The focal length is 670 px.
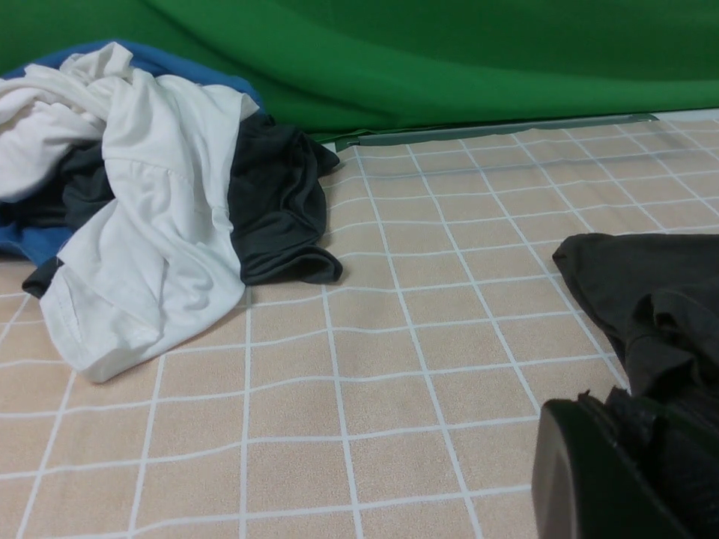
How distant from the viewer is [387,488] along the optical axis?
29.3 cm

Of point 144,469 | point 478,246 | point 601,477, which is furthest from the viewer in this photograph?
point 478,246

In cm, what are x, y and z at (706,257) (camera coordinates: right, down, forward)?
(20.9, -0.7, 41.9)

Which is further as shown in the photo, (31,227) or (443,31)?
(443,31)

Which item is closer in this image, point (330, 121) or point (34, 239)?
point (34, 239)

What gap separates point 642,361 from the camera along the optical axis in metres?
0.298

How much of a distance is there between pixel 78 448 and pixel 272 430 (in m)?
0.092

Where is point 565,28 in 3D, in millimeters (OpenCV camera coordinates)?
(179, -210, 601)

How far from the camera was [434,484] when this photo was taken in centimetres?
29.3

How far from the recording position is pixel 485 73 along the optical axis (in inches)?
24.25

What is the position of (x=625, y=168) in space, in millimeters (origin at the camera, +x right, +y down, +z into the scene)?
(212, -80, 550)

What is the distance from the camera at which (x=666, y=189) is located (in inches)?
20.37

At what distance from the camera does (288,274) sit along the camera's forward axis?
1.428 ft

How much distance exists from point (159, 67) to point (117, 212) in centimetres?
16.0

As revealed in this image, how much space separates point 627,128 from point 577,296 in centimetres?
28.2

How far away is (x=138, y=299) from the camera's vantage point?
0.397 metres

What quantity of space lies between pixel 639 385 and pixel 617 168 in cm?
29.9

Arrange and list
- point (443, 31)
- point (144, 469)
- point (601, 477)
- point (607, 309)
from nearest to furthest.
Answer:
point (601, 477) < point (144, 469) < point (607, 309) < point (443, 31)

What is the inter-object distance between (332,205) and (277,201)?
0.044 m

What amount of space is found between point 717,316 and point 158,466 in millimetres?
262

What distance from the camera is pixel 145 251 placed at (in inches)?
16.46

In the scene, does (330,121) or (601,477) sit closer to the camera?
(601,477)

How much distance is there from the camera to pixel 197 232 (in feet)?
1.422
